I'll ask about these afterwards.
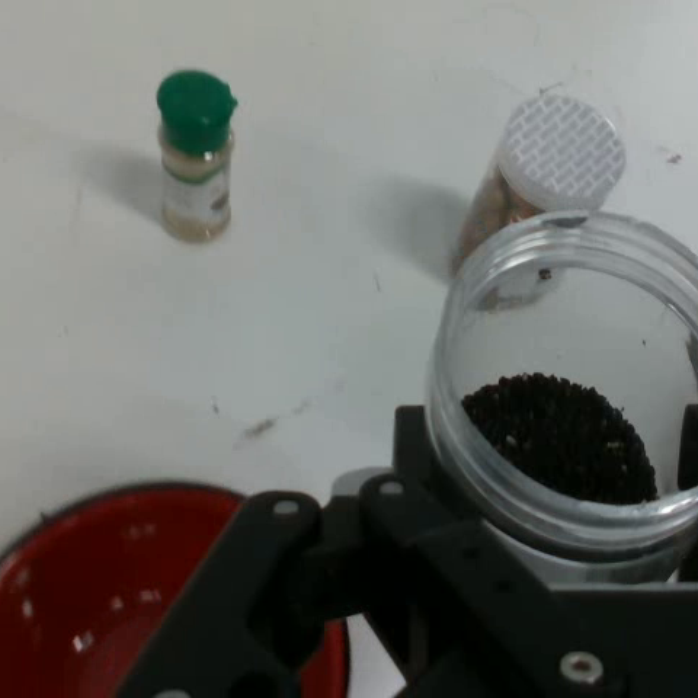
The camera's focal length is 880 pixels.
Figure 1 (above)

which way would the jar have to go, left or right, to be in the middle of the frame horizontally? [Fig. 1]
Right

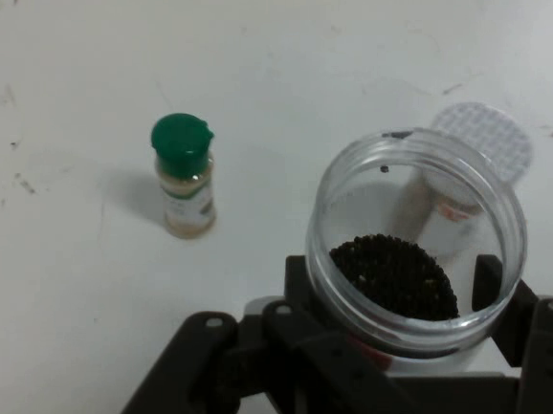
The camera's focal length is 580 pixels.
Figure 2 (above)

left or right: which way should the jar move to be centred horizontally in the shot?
Right

